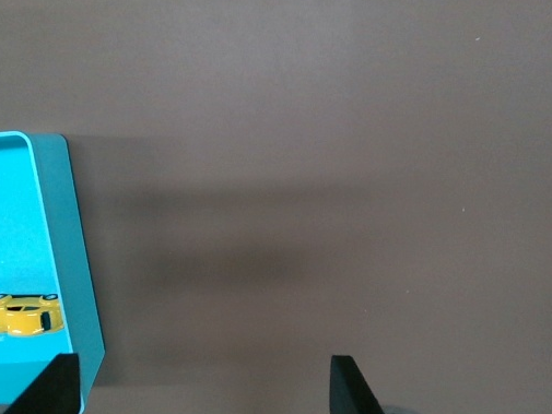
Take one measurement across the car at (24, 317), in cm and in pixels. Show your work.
True span ≈ 5.0 cm
Opposite edges: (24, 295), (24, 335)
Span in the image = 335 − 295 = 40 px
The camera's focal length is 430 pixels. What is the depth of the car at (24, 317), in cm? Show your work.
Depth = focal length × true span ÷ span in the image = 430 × 5.0 ÷ 40 = 53.8 cm
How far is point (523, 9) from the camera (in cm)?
45.2
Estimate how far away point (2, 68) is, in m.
0.485
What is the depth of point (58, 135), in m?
0.486
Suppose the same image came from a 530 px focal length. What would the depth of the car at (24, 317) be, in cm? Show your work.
Depth = focal length × true span ÷ span in the image = 530 × 5.0 ÷ 40 = 66.2 cm
